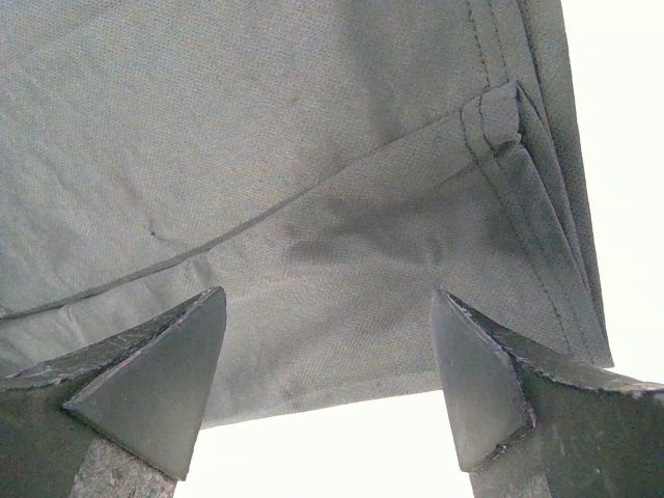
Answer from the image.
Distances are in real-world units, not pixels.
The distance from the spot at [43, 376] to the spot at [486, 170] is 14.6 cm.
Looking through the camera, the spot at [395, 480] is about 24.6 cm away.
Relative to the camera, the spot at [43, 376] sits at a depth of 7.0 cm.
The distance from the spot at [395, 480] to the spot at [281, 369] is 10.1 cm.
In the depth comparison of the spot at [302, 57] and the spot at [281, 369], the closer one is the spot at [302, 57].
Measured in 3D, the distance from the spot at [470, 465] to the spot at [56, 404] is 9.2 cm.
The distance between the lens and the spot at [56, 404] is 6.2 cm.
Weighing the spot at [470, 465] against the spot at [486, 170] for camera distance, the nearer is the spot at [470, 465].
